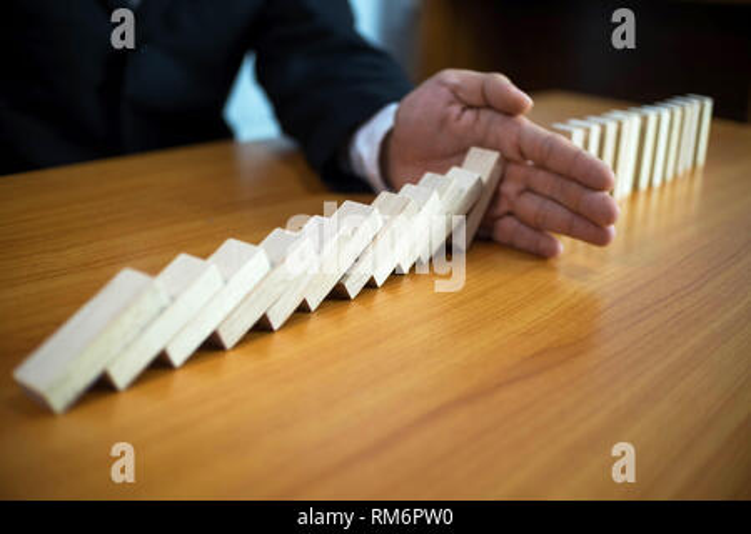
[request] Find the distance between the standing domino block near 90,339 and the camera. Round it.
[reply] 43 centimeters
[request] what length is the standing domino block near 90,339
Round it.
[reply] 7 centimeters
